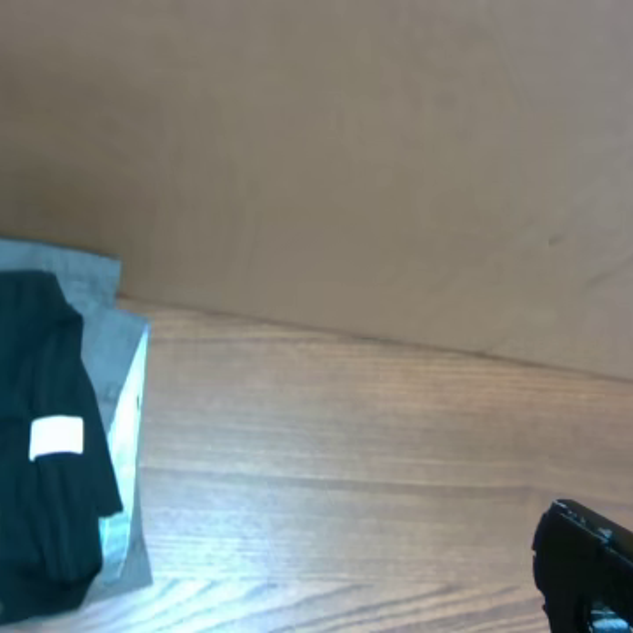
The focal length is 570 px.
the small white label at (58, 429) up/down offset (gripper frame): down 6.5 inches
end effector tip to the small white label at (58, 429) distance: 12.8 inches
